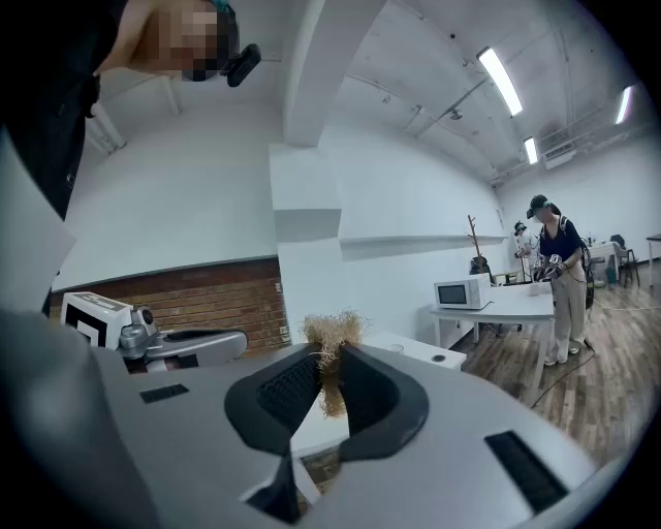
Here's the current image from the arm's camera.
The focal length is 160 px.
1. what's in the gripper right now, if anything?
a bundle of tan, straw-like fibres
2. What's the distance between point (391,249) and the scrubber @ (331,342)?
The distance from point (391,249) to the scrubber @ (331,342) is 1.44 m.
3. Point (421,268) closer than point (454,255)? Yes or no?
yes
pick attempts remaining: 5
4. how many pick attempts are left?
There are 5 pick attempts left.
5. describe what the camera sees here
A gripper holds a bundle of straw-coloured fibres in a white-walled room, with a microwave on a white table and people wearing caps nearby.
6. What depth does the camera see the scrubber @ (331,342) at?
The z-distance from the camera to the scrubber @ (331,342) is 0.10 m.
